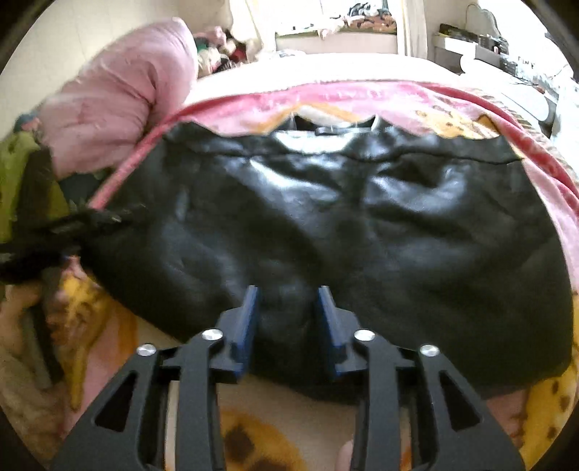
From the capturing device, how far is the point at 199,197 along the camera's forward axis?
7.49 inches

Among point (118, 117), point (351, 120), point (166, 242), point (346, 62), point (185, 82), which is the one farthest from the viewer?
point (346, 62)

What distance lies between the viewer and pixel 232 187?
186 millimetres

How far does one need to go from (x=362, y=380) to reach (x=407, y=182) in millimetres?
144

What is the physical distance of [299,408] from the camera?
10.3cm

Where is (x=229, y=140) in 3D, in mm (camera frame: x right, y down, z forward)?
(-70, -116, 241)

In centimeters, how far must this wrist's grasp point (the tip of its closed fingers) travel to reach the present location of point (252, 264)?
3.3

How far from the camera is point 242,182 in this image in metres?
0.187

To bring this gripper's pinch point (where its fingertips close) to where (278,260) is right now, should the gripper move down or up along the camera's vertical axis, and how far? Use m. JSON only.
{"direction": "up", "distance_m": 0.022}

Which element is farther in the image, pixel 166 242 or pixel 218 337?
pixel 166 242

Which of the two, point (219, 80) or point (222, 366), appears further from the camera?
point (219, 80)

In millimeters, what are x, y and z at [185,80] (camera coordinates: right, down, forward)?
(-351, -538, 560)

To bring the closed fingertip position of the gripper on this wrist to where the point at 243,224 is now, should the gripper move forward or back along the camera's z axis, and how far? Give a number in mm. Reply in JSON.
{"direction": "forward", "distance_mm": 31}

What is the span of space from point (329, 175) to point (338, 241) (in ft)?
0.214

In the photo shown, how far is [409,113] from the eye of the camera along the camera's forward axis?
302mm

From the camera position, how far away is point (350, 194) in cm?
15.6

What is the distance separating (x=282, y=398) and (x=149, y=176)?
0.252 metres

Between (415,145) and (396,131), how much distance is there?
3.3 centimetres

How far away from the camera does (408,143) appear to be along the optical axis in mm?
165

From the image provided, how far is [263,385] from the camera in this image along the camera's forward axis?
0.116m

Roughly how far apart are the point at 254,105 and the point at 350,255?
1.579 feet

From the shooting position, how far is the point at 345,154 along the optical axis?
183mm

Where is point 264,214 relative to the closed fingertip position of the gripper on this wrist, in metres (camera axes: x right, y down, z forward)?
(-0.018, -0.053, 0.030)

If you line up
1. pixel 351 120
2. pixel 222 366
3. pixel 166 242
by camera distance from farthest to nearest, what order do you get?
pixel 351 120, pixel 166 242, pixel 222 366

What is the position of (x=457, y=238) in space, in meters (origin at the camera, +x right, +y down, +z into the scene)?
(0.105, 0.001, 0.108)

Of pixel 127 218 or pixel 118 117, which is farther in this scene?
pixel 118 117

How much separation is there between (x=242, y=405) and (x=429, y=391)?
0.113 metres
